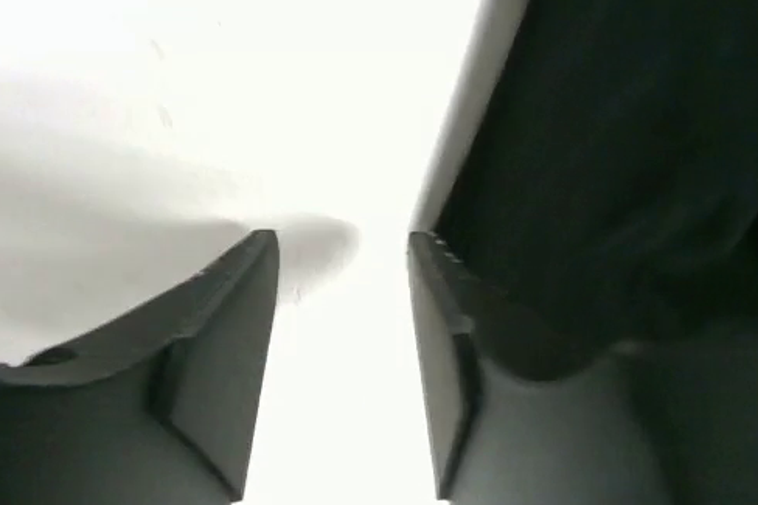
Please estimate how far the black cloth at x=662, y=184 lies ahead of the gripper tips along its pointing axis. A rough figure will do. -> About 0.04 meters along the axis.
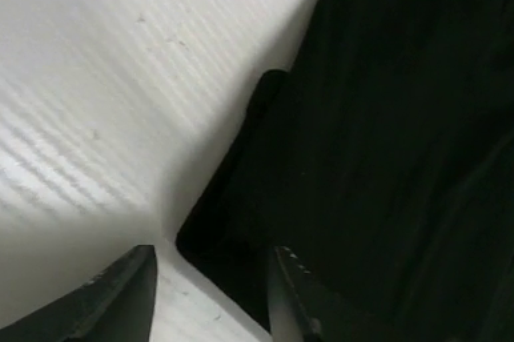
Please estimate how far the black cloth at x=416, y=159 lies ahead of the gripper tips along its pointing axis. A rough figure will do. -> About 0.09 meters along the axis.
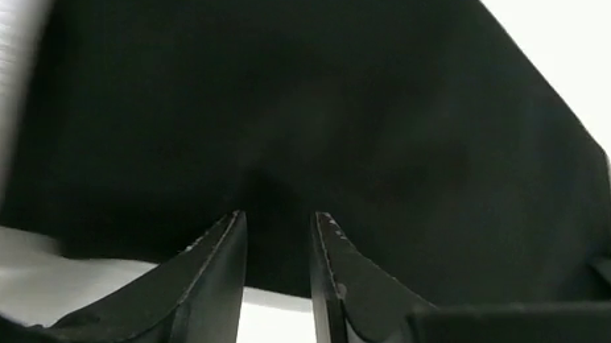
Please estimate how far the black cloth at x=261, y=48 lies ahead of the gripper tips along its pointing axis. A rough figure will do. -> About 0.06 meters along the axis.
